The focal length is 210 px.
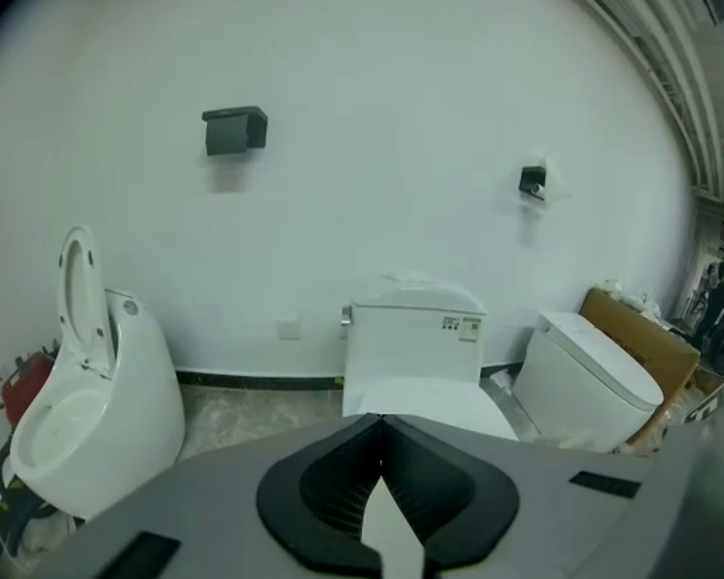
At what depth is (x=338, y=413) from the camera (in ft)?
2.976

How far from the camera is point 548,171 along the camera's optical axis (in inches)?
24.46

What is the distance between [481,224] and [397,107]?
1.809ft

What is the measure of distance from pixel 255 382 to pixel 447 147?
1322 millimetres

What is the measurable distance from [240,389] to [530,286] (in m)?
1.617

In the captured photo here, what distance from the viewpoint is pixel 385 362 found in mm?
553

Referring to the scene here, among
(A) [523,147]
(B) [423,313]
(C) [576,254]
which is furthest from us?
(C) [576,254]

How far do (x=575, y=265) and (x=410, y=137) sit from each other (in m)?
1.217

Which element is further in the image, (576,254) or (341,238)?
(576,254)

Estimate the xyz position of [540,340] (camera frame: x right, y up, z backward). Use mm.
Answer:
(932, -257, -876)

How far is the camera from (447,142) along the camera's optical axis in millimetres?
665

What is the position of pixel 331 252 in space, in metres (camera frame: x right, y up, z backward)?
(-0.112, 0.135, -0.778)

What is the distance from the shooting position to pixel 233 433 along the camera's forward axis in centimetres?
73.0

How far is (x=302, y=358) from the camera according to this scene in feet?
3.068

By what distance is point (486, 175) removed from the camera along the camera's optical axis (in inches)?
28.28

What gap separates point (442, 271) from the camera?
849 millimetres

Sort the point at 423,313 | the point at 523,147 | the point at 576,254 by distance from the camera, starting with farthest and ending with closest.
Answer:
1. the point at 576,254
2. the point at 523,147
3. the point at 423,313

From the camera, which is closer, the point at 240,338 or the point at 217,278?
the point at 217,278

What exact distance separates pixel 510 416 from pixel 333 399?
979mm

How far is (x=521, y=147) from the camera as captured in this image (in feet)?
2.211

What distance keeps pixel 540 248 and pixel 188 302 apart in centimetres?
166.2

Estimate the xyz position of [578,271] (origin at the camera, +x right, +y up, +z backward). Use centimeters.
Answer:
(134.3, 14.0, -95.1)
